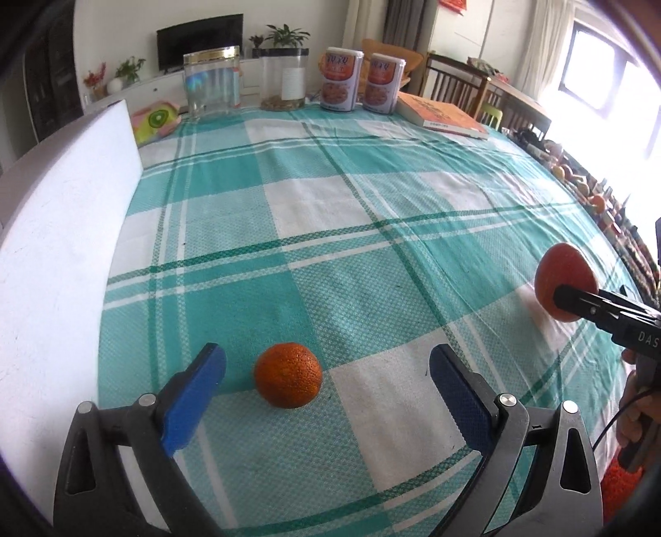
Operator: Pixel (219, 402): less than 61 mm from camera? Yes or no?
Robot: no
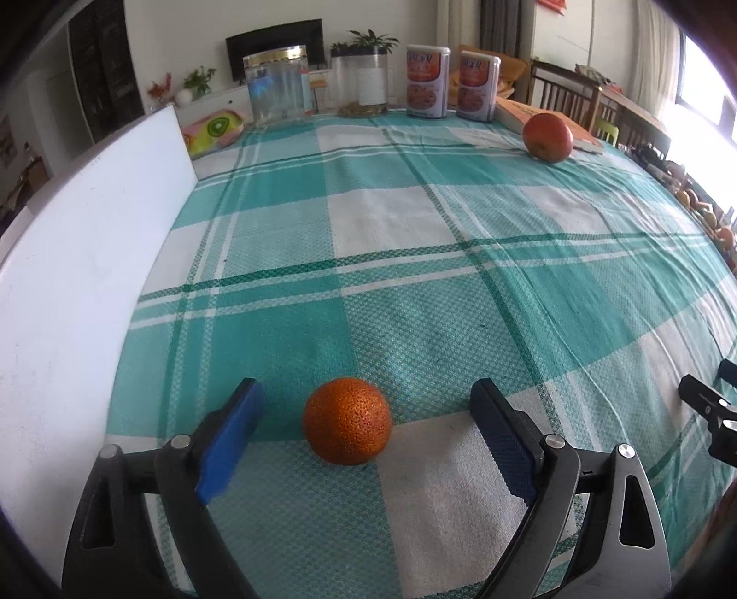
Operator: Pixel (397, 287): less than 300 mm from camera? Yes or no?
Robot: yes
